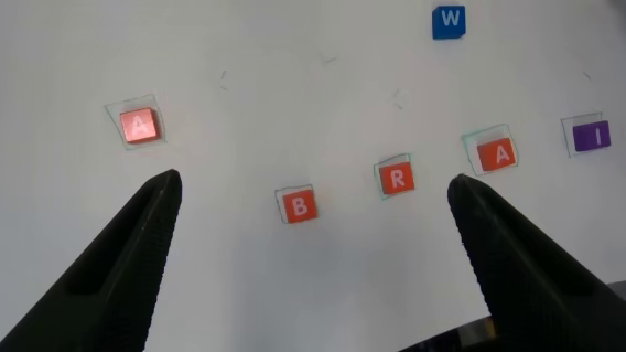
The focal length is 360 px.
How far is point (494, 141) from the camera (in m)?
0.385
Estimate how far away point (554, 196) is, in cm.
40.9
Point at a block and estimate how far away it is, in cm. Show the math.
Position in the image: (446, 25)
Edges: (432, 22), (465, 22)
Size in the image = 465 - 432 = 33 px
Physical size ≈ 3.5 cm
Depth = focal length * physical size / size in the image = 360 * 3.5 / 33 = 38.2 cm
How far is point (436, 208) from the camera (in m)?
0.393
